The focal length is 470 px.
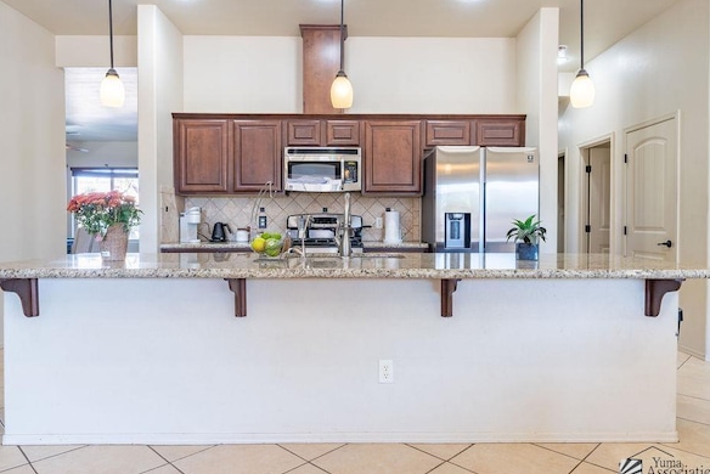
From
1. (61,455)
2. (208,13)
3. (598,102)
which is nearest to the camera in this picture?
(61,455)

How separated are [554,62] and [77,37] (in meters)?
4.46

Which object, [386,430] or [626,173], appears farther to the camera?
[626,173]

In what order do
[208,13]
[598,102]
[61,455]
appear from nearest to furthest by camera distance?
[61,455] → [208,13] → [598,102]

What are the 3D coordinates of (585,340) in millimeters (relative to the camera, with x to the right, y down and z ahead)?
(1101, 497, 2282)

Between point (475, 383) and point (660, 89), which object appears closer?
point (475, 383)

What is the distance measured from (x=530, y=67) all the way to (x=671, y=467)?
11.1 feet

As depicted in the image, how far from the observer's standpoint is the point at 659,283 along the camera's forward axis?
218 cm

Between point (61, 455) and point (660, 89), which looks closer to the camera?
point (61, 455)

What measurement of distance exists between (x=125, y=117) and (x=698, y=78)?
24.9 feet

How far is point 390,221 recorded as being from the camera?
4.50 metres

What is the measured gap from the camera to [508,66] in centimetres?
469

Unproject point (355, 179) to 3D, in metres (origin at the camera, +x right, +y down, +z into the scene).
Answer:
(0.00, -0.53, 4.30)

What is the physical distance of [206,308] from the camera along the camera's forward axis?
7.35 ft

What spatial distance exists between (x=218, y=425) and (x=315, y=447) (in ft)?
1.58

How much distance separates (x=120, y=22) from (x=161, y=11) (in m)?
0.50

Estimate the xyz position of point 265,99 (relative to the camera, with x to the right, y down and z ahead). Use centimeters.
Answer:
(-89, -137, 464)

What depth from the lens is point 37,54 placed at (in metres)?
4.25

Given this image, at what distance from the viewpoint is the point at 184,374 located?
225 cm

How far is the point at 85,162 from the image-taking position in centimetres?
1003

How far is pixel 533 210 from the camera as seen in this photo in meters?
3.96

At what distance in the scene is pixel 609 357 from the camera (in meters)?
2.29

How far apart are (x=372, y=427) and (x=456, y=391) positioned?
438 mm
